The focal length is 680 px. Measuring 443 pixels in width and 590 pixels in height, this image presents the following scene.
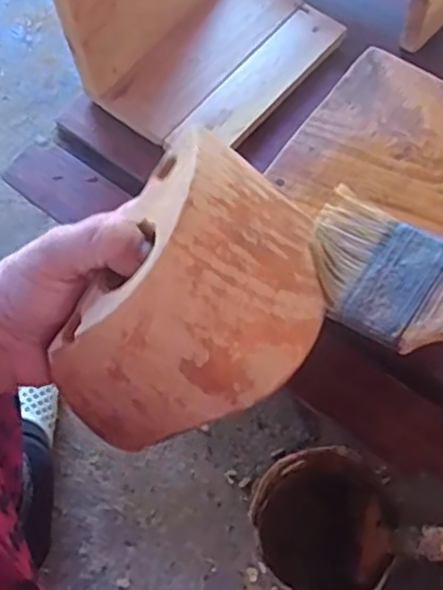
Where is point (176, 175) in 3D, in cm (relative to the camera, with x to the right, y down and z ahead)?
(-1.9, -5.2, 29.2)

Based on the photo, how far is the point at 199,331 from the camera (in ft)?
0.967

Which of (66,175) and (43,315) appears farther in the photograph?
(66,175)

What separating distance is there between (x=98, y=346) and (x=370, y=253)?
0.446 feet

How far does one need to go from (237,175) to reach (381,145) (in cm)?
18.1

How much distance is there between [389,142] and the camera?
45.1 centimetres

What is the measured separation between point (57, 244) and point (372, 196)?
0.223 m

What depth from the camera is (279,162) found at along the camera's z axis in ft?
1.464

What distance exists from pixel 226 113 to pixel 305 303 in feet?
1.078

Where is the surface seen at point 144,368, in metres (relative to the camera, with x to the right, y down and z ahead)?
(-0.035, 0.033, 0.309)

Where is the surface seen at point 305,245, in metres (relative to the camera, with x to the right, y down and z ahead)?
(0.041, -0.024, 0.330)

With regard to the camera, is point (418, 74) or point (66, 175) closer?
point (418, 74)

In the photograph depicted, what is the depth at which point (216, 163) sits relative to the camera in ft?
0.962

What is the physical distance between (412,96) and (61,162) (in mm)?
312

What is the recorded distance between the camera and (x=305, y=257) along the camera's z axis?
0.325 meters

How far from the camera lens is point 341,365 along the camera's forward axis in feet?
1.797

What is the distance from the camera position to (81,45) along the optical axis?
0.552 m

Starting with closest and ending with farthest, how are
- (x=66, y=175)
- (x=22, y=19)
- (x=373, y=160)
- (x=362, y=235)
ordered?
(x=362, y=235)
(x=373, y=160)
(x=66, y=175)
(x=22, y=19)

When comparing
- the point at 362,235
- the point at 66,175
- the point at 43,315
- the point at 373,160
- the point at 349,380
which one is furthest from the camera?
the point at 66,175

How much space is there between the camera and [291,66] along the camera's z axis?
2.024ft

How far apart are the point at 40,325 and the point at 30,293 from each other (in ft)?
0.053

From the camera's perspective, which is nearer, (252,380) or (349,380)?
(252,380)

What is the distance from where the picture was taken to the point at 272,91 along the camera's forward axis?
23.91 inches
